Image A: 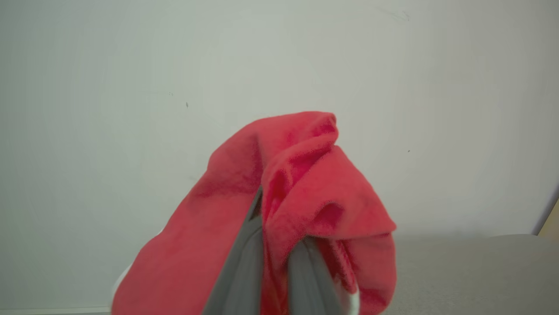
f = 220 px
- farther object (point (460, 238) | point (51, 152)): point (460, 238)
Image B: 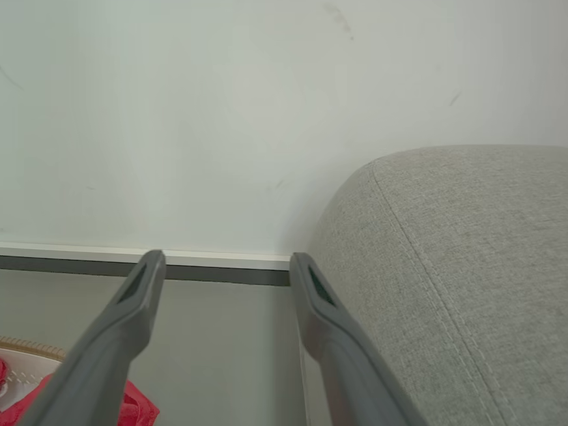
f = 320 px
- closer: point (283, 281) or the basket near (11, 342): the basket near (11, 342)
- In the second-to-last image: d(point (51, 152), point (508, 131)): 1.066 m
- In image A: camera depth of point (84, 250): 0.466 m
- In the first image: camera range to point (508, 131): 0.531 m
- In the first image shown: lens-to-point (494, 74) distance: 0.470 m
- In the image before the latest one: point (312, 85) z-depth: 0.426 m
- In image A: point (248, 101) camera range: 0.419 m
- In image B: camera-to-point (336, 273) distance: 0.276 m
